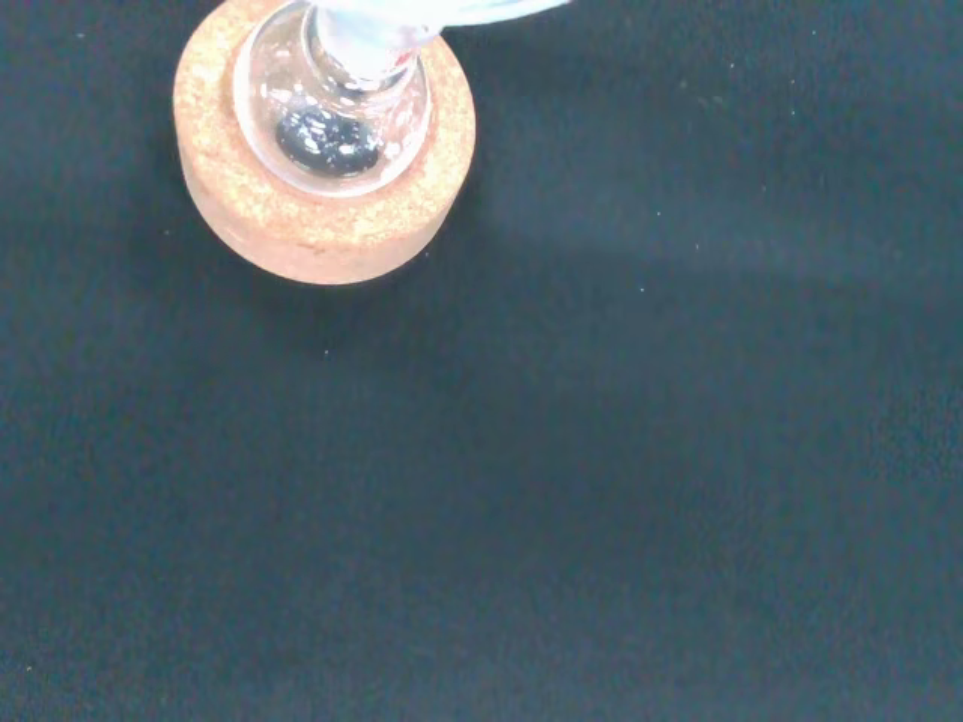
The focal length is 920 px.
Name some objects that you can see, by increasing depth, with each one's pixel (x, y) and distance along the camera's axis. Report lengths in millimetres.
- round glass flask: [333, 103]; 227 mm
- cork ring stand: [285, 230]; 231 mm

